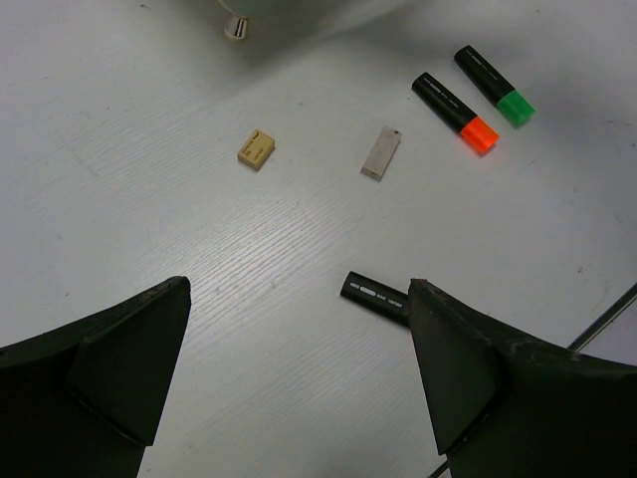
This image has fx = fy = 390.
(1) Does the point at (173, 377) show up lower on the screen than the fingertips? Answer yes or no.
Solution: Yes.
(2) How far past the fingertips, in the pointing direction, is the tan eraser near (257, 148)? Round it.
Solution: ~22 centimetres.
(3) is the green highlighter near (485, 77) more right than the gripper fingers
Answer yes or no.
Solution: Yes.
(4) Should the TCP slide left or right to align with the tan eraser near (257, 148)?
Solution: Left.
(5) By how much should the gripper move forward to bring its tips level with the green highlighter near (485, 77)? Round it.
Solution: ~32 centimetres.
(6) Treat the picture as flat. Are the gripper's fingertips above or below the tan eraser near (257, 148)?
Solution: Below.
